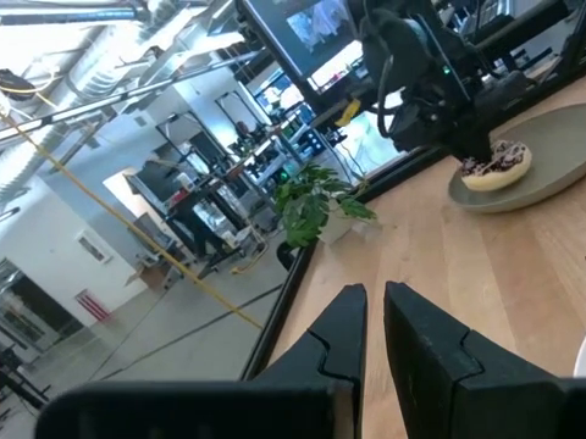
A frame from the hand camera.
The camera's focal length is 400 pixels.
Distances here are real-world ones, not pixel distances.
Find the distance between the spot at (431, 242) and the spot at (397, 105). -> 162 mm
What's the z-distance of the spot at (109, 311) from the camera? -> 4627 mm
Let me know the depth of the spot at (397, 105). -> 426 mm
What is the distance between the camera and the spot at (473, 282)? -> 347 mm
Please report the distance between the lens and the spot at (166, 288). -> 4517 mm
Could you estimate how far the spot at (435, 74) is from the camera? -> 395 mm
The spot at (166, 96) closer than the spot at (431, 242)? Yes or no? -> No
